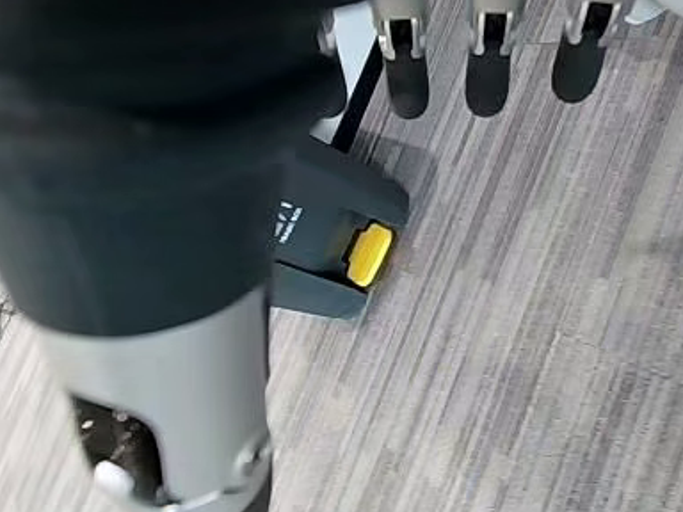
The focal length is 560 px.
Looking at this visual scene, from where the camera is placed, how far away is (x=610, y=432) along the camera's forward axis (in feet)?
2.138

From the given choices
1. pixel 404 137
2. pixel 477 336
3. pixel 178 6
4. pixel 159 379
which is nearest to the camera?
pixel 178 6

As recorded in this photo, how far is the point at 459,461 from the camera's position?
31.25 inches

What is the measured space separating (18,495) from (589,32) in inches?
92.71

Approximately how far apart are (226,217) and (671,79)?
82.5 centimetres

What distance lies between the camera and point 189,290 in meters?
0.063

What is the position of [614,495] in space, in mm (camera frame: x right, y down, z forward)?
(311, 271, 631)

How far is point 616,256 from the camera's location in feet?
2.296

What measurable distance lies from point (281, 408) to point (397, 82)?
102.1 centimetres

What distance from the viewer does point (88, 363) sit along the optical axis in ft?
0.216

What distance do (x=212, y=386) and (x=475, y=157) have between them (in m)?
0.913

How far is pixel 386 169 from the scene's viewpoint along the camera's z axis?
110.1 centimetres

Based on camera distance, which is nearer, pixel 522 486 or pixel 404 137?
pixel 522 486

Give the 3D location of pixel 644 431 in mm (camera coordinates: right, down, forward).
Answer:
(345, 199, 624)

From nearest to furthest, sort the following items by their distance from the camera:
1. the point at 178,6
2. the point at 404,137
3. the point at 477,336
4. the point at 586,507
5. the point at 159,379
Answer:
the point at 178,6 → the point at 159,379 → the point at 586,507 → the point at 477,336 → the point at 404,137

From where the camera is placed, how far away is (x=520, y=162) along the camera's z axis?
85.7 cm

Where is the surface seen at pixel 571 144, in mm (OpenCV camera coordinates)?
(343, -166, 795)

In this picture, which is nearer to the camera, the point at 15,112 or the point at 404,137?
the point at 15,112

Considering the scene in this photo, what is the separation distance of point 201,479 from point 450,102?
101.9 cm

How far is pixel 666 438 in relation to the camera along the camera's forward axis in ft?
1.989

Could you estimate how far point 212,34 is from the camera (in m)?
0.046

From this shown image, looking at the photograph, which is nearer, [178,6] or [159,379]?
[178,6]

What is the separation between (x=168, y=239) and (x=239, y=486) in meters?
0.042
